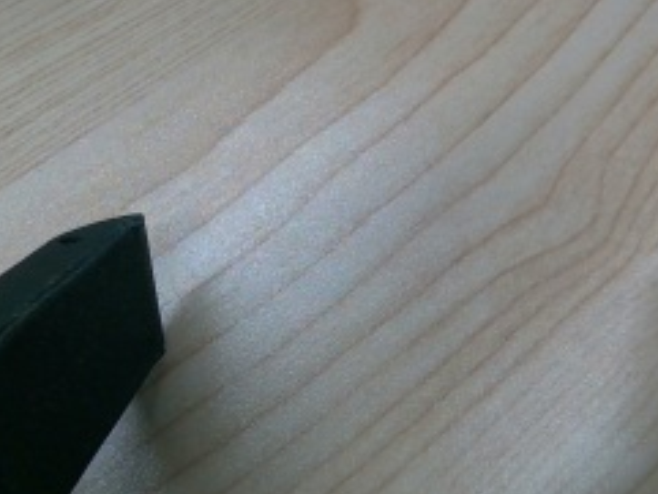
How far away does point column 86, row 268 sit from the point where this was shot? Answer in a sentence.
From the viewpoint of this photo, point column 86, row 268 is 7.3 centimeters away.
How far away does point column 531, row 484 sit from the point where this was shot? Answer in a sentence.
From the viewpoint of this photo, point column 531, row 484 is 8.8 centimeters away.
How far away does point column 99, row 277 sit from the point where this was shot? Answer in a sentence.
From the viewpoint of this photo, point column 99, row 277 is 7.5 centimeters away.
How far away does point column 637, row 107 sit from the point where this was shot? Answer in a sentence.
From the viewpoint of this photo, point column 637, row 107 is 11.0 centimeters away.
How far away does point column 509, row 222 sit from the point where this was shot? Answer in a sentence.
From the viewpoint of this photo, point column 509, row 222 is 10.4 centimeters away.
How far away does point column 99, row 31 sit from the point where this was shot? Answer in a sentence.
From the viewpoint of this photo, point column 99, row 31 is 13.0 centimeters away.
